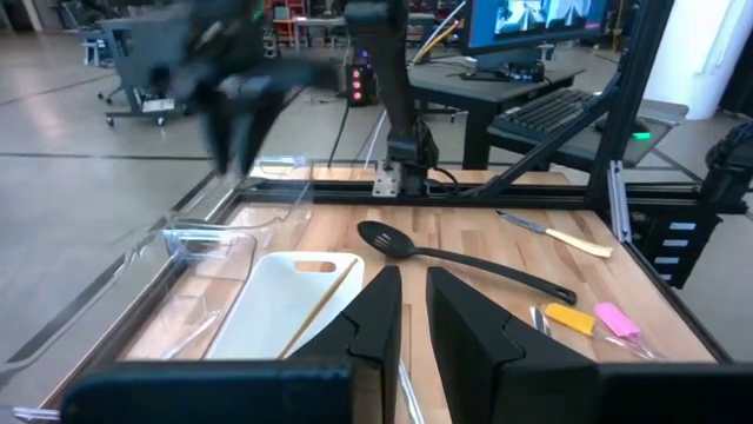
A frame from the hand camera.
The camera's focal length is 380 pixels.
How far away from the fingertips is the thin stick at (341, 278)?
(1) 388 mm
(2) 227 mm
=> 1
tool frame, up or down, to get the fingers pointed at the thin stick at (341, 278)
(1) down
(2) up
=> 1
